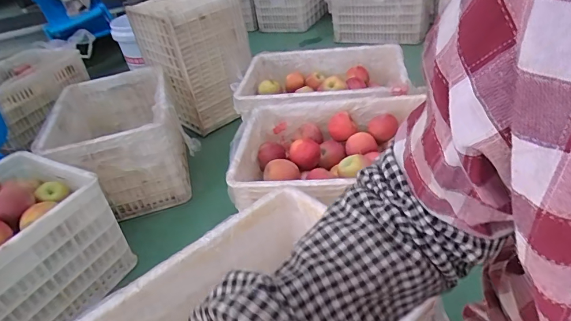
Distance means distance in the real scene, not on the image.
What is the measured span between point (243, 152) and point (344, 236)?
0.608m

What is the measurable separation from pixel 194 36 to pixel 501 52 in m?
1.284

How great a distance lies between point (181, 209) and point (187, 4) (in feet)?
2.290

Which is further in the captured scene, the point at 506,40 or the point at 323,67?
the point at 323,67

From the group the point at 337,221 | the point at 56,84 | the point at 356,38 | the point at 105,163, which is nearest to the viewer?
the point at 337,221

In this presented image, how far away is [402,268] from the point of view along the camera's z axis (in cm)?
30.1

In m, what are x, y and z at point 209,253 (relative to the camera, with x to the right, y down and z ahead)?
(-0.132, 0.161, 0.684)

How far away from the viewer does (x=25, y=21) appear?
7.376 ft

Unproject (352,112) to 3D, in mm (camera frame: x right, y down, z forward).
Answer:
(174, -123, 1018)

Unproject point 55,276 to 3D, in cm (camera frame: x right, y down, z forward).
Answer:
(-49.9, 25.1, 85.5)

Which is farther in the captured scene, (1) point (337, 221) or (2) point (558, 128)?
(1) point (337, 221)

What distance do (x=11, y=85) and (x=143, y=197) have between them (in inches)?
30.51

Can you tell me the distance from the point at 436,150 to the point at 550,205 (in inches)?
3.69

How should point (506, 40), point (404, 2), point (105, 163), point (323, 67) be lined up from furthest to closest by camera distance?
point (404, 2), point (323, 67), point (105, 163), point (506, 40)

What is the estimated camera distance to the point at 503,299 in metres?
0.363

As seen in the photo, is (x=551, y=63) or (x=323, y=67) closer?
(x=551, y=63)

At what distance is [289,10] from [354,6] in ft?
1.546

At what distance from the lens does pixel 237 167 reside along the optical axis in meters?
0.851

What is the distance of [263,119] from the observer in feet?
3.347

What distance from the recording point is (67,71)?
5.440 feet

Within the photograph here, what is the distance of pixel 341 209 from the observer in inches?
13.26

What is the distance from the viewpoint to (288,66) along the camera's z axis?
139.0cm

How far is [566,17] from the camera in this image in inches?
5.52
